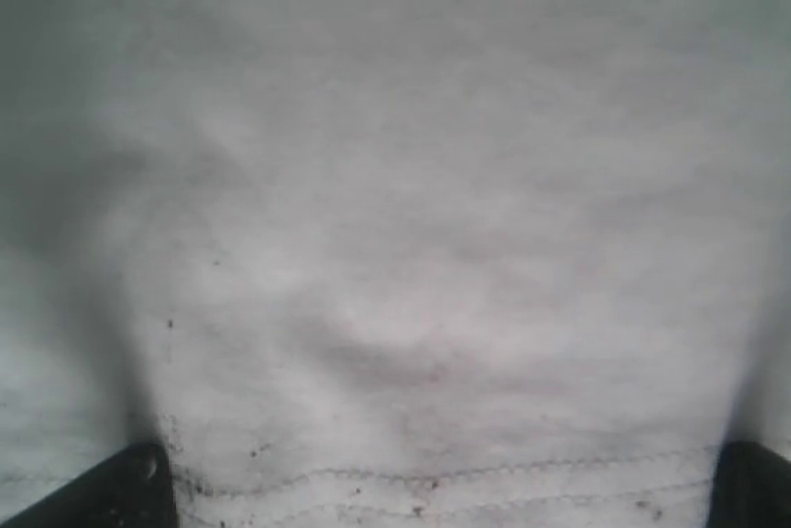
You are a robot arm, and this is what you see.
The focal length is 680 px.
Quick one: fingertip distance to the stitched hem at (443, 505)? [centimeters] Digits only. 0.4
